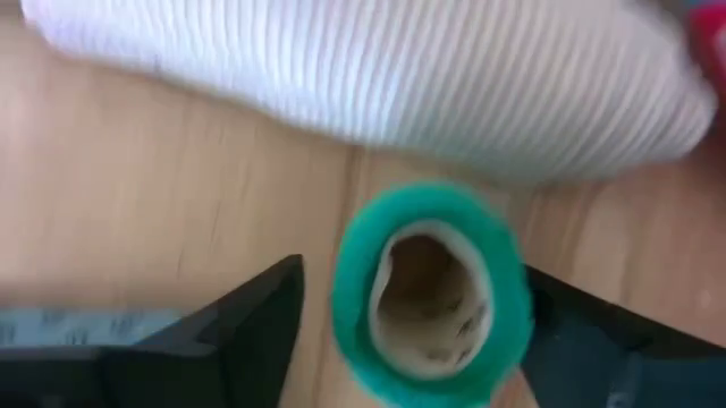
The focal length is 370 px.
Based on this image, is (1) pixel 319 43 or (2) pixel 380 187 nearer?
(1) pixel 319 43

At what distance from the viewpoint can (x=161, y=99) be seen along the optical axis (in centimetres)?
12.5

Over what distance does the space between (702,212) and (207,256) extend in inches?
6.77

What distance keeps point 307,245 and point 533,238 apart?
3.05 inches

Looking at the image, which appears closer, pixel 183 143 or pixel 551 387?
pixel 551 387

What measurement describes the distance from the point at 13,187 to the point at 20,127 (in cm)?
2.1

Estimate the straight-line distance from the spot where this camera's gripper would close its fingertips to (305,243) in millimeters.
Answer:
35

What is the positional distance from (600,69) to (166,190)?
0.132 m

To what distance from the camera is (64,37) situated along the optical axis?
0.101 metres

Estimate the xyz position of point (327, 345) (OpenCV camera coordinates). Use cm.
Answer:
(-1.3, 4.7, 12.6)

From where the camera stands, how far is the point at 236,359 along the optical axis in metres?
0.064

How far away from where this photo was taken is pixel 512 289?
79 mm

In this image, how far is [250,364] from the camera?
0.069m

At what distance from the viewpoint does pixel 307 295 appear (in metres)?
0.126

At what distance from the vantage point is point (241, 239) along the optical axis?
126mm

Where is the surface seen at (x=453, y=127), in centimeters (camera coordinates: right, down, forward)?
(2.2, -2.0, 9.2)

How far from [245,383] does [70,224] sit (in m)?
0.102

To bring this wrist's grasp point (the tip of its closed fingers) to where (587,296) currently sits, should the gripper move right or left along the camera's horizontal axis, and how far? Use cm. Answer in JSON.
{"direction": "right", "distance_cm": 3.7}

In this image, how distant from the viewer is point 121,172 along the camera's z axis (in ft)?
0.411

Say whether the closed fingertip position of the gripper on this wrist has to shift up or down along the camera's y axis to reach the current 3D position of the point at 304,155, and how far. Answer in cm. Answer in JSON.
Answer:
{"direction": "up", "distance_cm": 3.7}

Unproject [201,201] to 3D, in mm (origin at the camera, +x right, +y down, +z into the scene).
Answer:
(-56, -2, 125)

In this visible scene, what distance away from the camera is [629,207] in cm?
12.6

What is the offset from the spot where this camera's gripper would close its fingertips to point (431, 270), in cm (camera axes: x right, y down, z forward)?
(1.2, 0.2, 1.3)

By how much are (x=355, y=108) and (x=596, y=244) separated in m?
0.096
